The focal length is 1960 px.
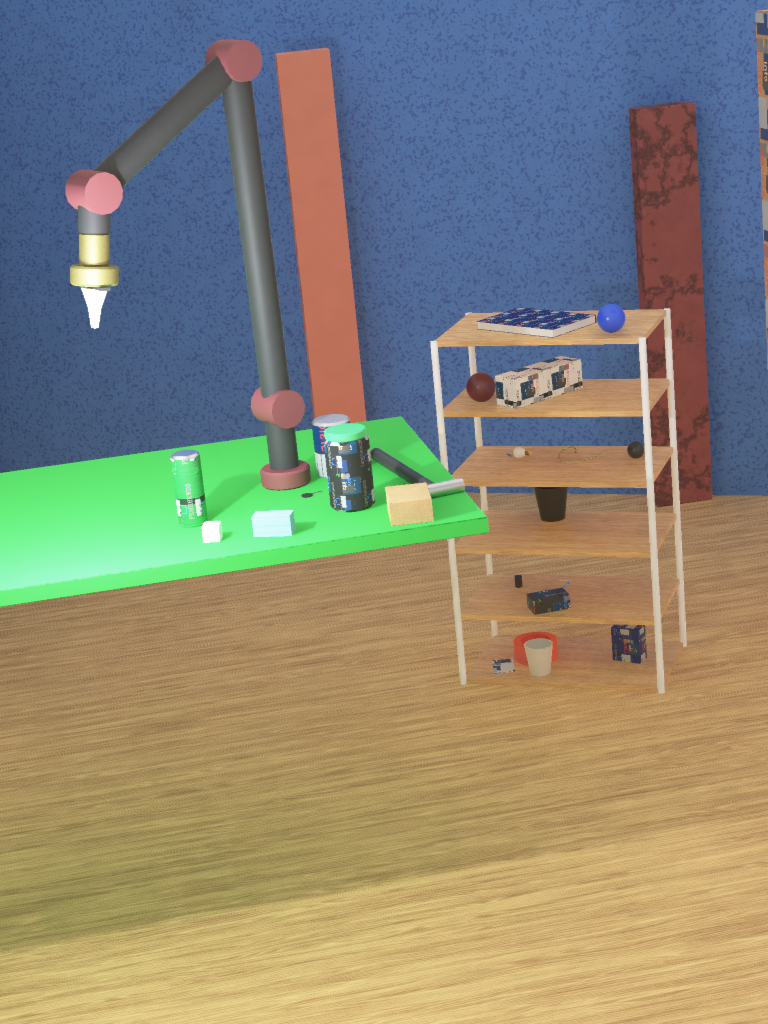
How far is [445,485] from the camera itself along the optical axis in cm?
355.6

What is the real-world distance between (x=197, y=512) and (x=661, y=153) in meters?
2.766

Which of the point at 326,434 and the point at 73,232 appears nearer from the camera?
the point at 326,434

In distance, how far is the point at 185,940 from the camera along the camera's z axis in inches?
150.98

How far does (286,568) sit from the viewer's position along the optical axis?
19.353 ft

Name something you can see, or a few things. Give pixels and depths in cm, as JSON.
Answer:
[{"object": "hammer", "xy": [417, 477], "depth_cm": 361.4}, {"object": "jar", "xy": [349, 467], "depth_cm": 349.7}]

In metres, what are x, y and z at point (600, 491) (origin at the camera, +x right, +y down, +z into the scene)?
(0.697, -0.066, 6.305)

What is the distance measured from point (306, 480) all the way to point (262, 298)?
1.178 feet

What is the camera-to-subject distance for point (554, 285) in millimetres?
6135

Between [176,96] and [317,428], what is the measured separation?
0.678 meters

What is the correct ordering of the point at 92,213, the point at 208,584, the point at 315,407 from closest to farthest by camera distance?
the point at 92,213
the point at 208,584
the point at 315,407

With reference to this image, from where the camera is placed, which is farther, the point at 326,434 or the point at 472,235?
the point at 472,235

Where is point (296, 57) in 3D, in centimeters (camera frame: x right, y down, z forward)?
(-26.4, -137.1, 590.8)

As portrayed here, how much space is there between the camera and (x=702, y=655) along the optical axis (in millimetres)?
4957

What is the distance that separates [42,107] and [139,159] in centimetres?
326.4

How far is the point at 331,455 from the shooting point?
137.86 inches

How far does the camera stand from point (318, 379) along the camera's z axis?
6205mm

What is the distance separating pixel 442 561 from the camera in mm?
5827
